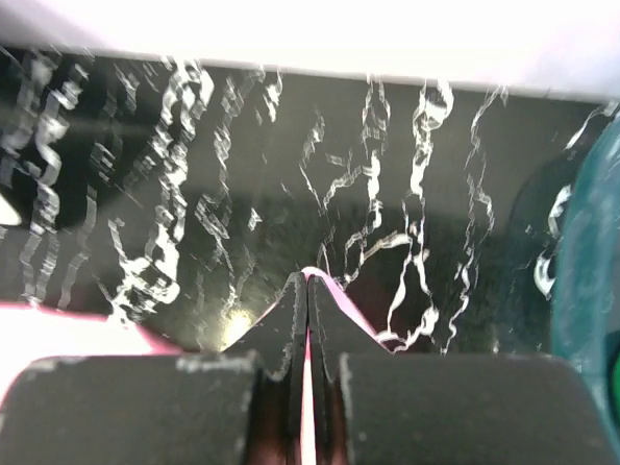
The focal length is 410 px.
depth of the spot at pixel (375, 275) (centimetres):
31.9
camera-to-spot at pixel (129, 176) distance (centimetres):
36.9
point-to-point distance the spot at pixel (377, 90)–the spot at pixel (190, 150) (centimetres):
16.9
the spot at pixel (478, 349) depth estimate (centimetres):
29.9
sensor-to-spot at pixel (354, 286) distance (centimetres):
32.1
